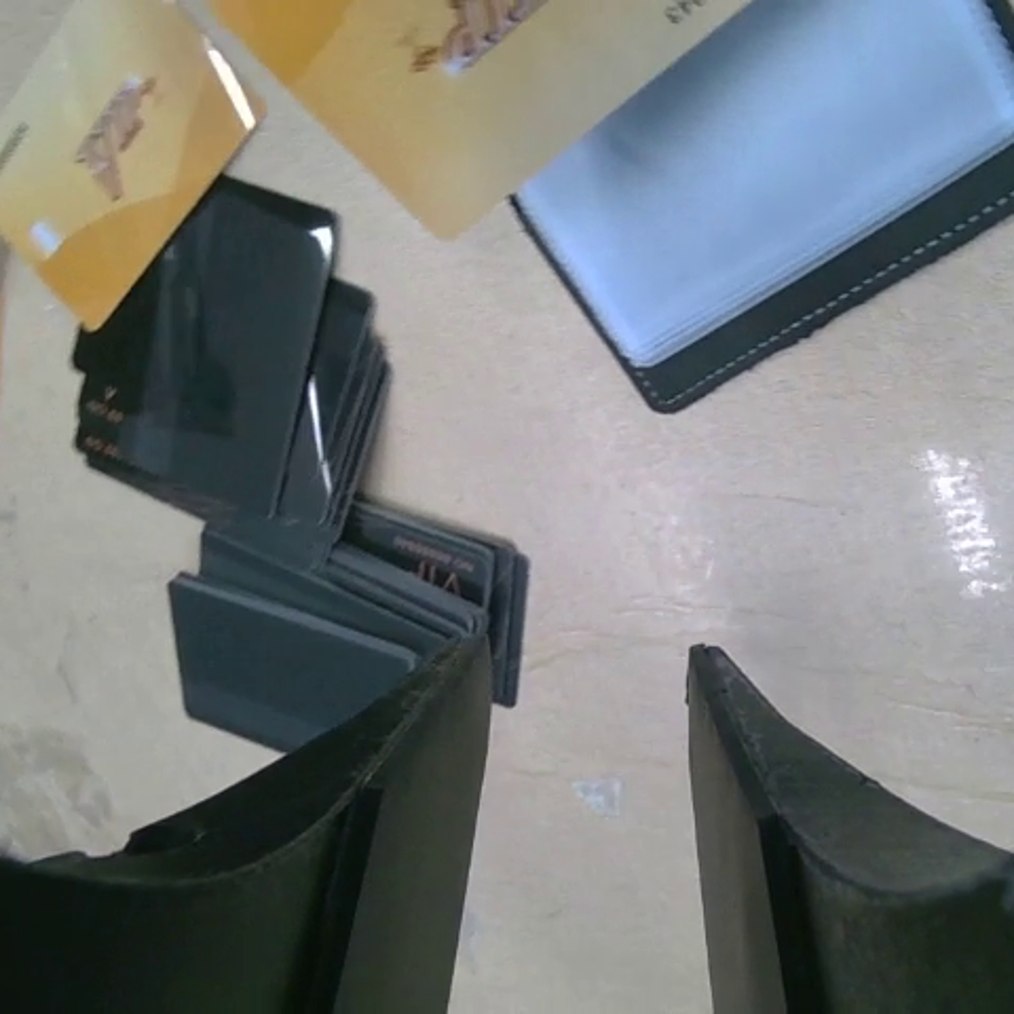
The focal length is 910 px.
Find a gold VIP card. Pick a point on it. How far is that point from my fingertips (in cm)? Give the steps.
Where the fingertips would meet: at (586, 664), depth ≈ 14.8 cm
Gold VIP card: at (132, 115), depth ≈ 23.3 cm
Ahead = object depth - fingertip depth = 23.3 - 14.8 = 8.5 cm
Right of the fingertips ≈ -12.3 cm
Down from the fingertips ≈ -12.8 cm
Distance = √(ahead² + right² + down²) = √(8.5² + (-12.3)² + (-12.8)²) = 19.7 cm
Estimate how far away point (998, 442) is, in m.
0.198
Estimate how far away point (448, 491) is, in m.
0.252
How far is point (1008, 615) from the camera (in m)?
0.213
